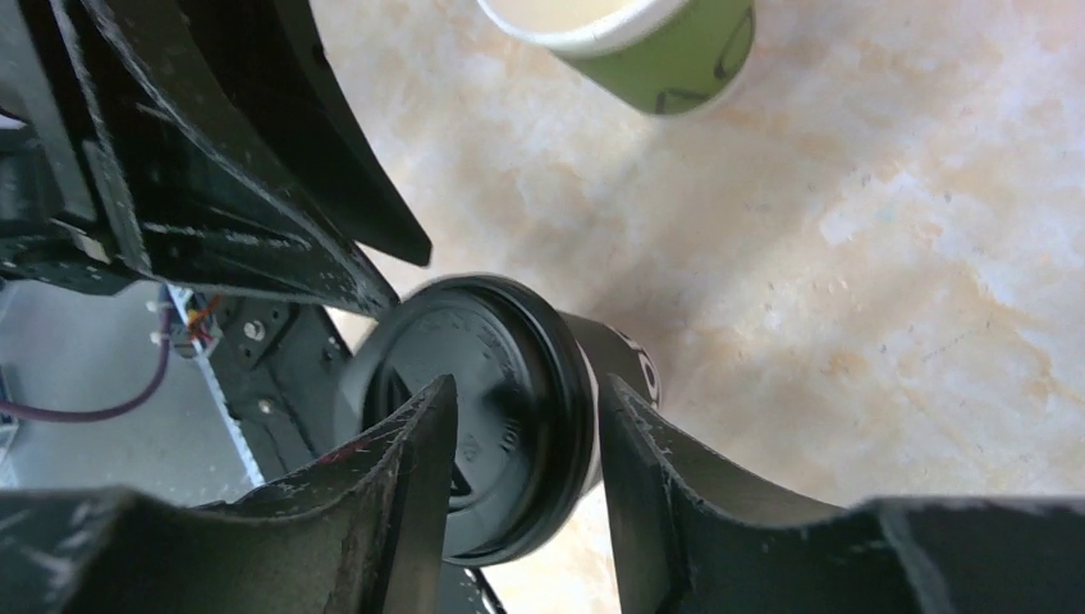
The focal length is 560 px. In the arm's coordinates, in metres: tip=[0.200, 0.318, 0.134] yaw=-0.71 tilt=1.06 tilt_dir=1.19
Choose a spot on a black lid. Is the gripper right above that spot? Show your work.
Black lid: pixel (476, 331)
Going straight down, the gripper lands at: (533, 386)
Offset right in the picture ≈ -0.019 m
Offset up in the picture ≈ 0.016 m
Picture right, in the arm's axes = (cos(yaw), sin(yaw)) = (cos(-0.71), sin(-0.71)) = (0.758, -0.652)
Picture up, in the arm's axes = (-sin(yaw), cos(yaw)) = (0.652, 0.758)
Move = offset right * picture right + offset up * picture up = -0.019 * (0.758, -0.652) + 0.016 * (0.652, 0.758) = (-0.004, 0.025) m
Target = tip + move = (0.200, 0.318) + (-0.004, 0.025) = (0.196, 0.343) m
Length of the move = sqrt((-0.004)^2 + 0.025^2) = 0.025 m
Lined up (within 0.02 m)? 0.025 >= 0.02, so no
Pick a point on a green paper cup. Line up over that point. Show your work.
Green paper cup: pixel (660, 50)
Going straight down, the gripper lands at: (533, 386)
Offset right in the picture ≈ 0.027 m
Offset up in the picture ≈ 0.108 m
Picture right, in the arm's axes = (cos(yaw), sin(yaw)) = (cos(-0.71), sin(-0.71)) = (0.758, -0.652)
Picture up, in the arm's axes = (-sin(yaw), cos(yaw)) = (0.652, 0.758)
Move = offset right * picture right + offset up * picture up = 0.027 * (0.758, -0.652) + 0.108 * (0.652, 0.758) = (0.091, 0.064) m
Target = tip + move = (0.200, 0.318) + (0.091, 0.064) = (0.291, 0.382) m
Length of the move = sqrt(0.091^2 + 0.064^2) = 0.111 m
Lined up to begin with (within 0.02 m)? 0.111 >= 0.02, so no
